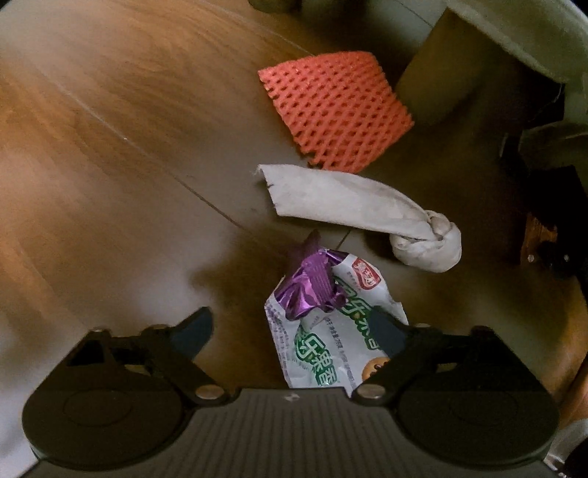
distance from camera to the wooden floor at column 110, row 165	16 cm
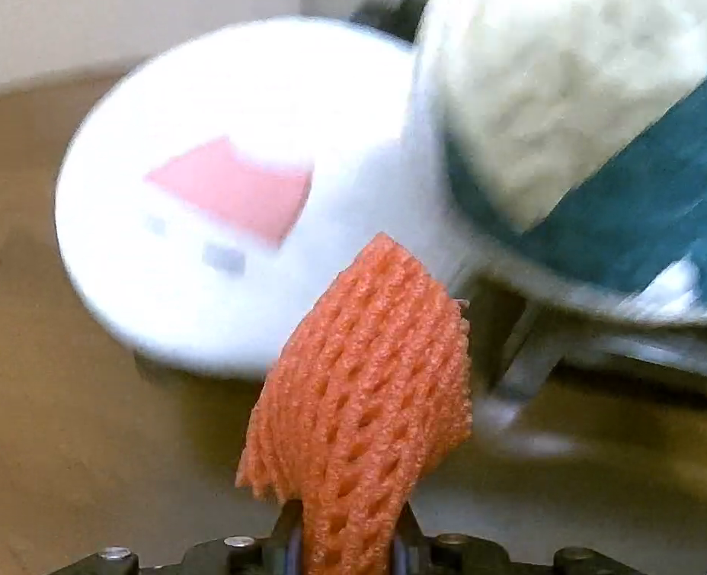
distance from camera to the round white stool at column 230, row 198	31 cm
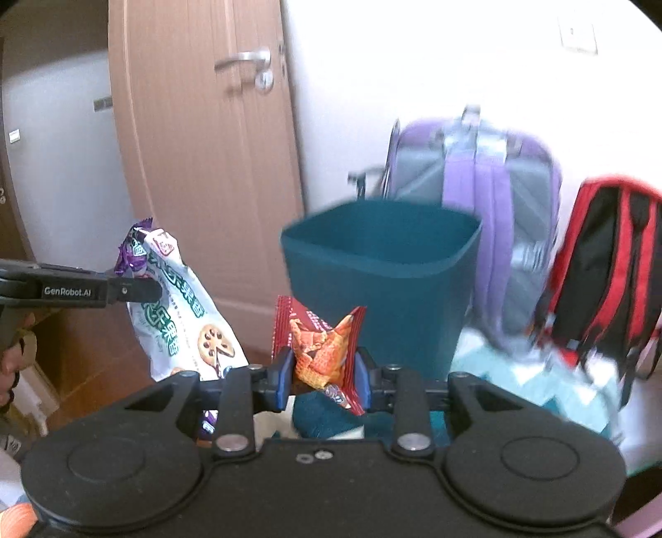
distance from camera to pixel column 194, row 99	75 cm
